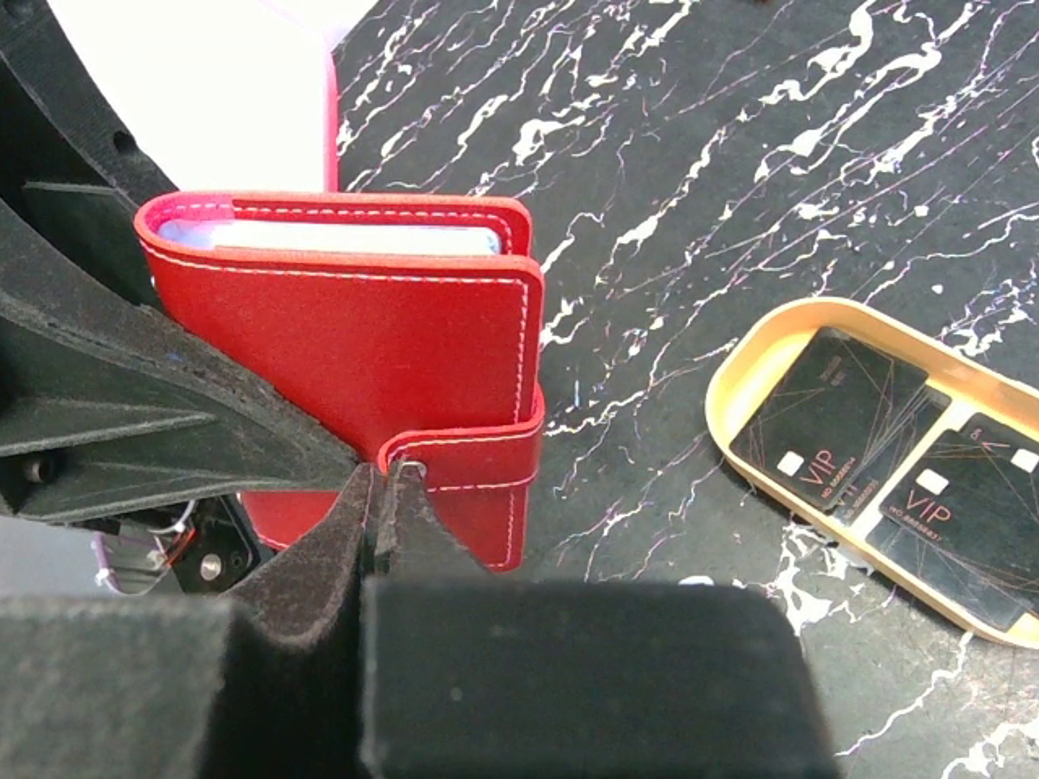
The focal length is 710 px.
> If this photo were converted to a disparity image with closer points shown lighter, which would be darker, the wallet at pixel (383, 331) or the dark card at pixel (819, 426)?
The dark card
> In this photo, which edge of the wallet at pixel (383, 331) faces toward the dark card at pixel (819, 426): right or left?
Right
> To touch the dark card at pixel (819, 426) and then the wallet at pixel (383, 331), should the gripper travel to the left or right?
Left
